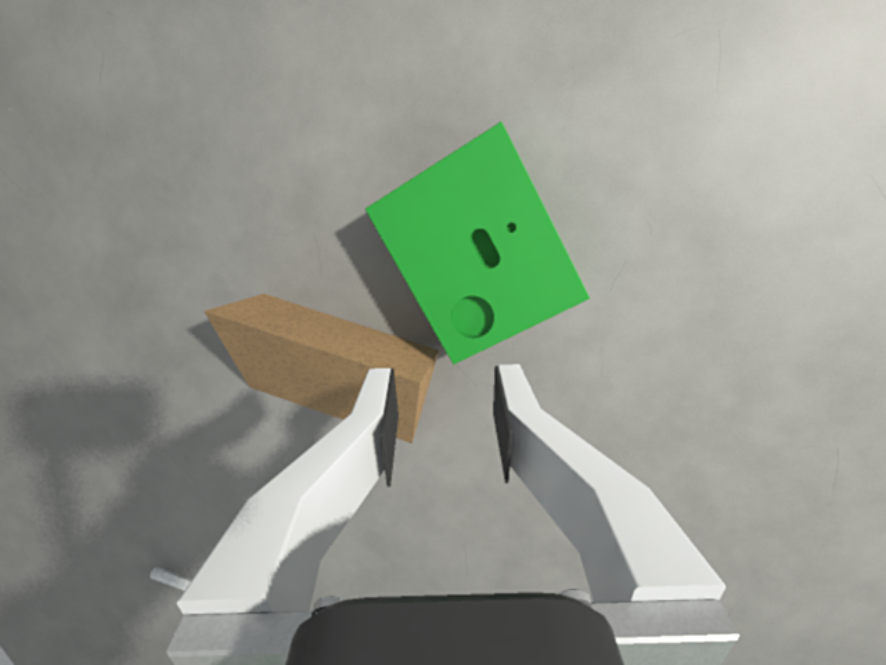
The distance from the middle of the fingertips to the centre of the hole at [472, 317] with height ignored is 0.003 m.
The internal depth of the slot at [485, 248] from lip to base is 0.010 m.
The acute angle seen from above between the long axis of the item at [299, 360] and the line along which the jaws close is 17°.
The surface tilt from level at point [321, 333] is 90°.
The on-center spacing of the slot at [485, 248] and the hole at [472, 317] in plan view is 0.035 m.
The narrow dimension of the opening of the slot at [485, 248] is 0.010 m.
